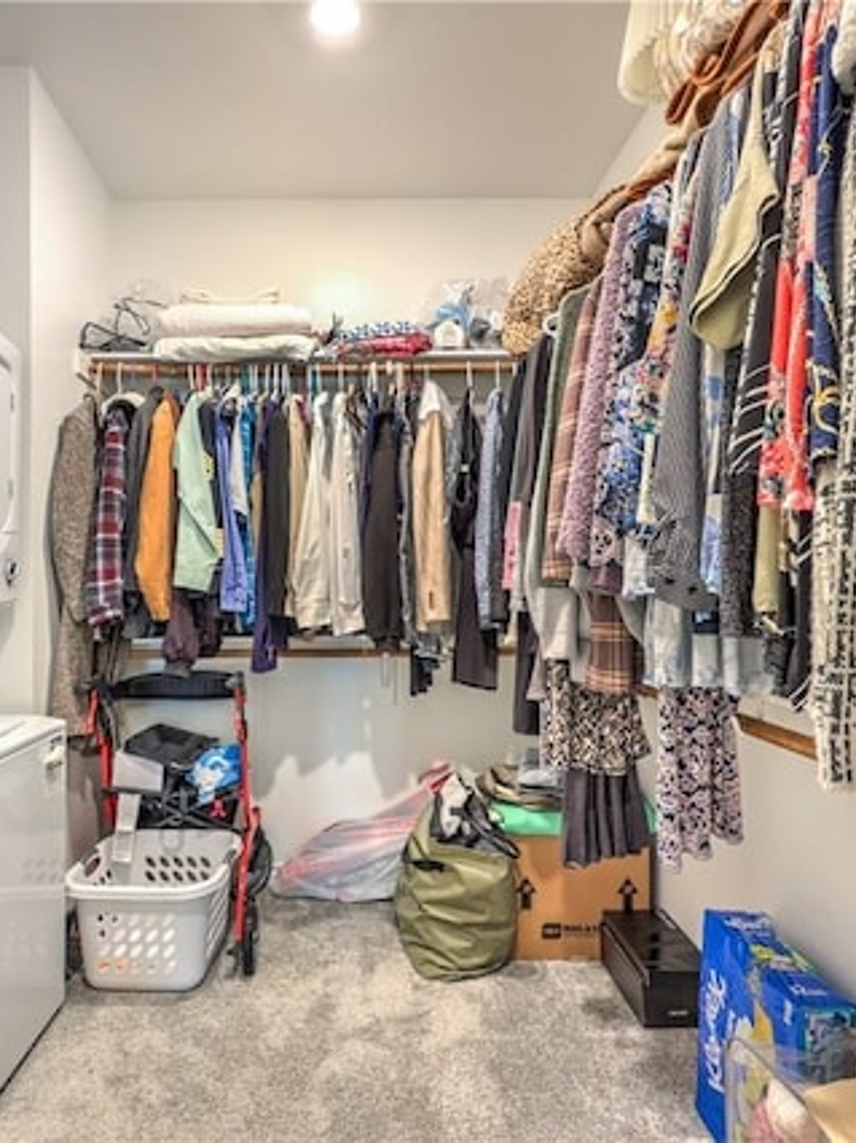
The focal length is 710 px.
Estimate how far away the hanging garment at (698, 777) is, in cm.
122.9
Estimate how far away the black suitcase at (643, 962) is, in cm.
190.7
